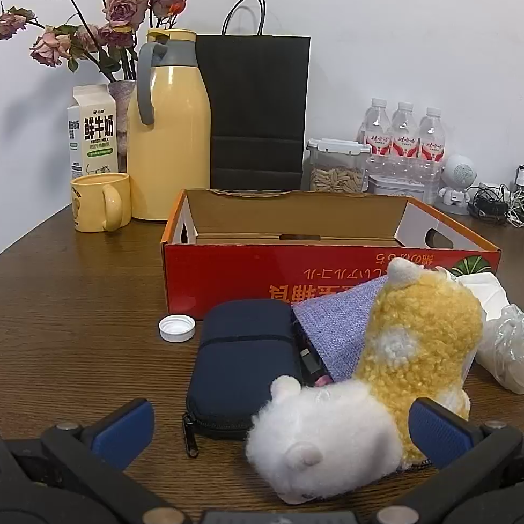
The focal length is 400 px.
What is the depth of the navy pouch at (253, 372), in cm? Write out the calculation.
Actual size: about 7.2 cm
Opposite edges: (190, 382), (300, 365)
Size in pixels = sqrt((300 - 190)^2 + (382 - 365)^2) = 111 px
Depth = focal length * actual size / size in pixels = 400 * 7.2 / 111 = 25.9 cm
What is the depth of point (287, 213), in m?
0.54
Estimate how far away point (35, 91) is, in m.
0.69
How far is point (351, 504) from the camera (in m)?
0.19
